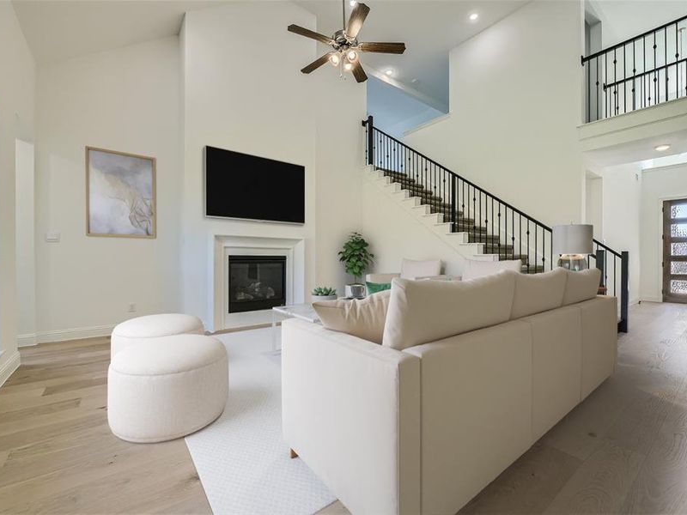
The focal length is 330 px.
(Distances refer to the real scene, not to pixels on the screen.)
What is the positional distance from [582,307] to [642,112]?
3703 mm

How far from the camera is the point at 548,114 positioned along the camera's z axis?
511 cm

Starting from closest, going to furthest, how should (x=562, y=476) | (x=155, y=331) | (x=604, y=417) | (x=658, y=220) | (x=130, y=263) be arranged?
(x=562, y=476) → (x=604, y=417) → (x=155, y=331) → (x=130, y=263) → (x=658, y=220)

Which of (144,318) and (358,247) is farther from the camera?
(358,247)

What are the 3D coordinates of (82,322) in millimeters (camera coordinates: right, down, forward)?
(-3078, 767, 3961)

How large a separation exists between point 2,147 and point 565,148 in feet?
21.5

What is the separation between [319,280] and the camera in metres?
5.69

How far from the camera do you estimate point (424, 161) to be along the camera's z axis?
7117mm

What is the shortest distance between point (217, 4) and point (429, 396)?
17.5ft

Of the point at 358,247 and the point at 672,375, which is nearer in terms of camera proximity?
the point at 672,375

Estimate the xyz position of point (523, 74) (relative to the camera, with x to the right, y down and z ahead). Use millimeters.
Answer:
(3014, -3062, 5420)

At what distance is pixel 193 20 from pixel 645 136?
5.98m

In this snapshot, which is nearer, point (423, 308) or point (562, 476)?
point (423, 308)

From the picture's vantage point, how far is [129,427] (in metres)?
1.82

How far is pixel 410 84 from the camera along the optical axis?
7.87 meters

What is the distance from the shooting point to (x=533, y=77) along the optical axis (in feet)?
17.4

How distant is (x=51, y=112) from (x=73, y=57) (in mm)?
725

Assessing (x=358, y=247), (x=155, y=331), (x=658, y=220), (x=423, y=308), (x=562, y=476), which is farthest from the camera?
(x=658, y=220)

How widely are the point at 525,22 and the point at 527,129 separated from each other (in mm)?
1764

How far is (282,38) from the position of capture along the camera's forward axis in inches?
197

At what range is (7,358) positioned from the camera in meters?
2.78

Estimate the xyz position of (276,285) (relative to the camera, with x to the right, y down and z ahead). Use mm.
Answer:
(-1008, 423, 4981)

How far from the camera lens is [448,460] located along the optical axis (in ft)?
3.86
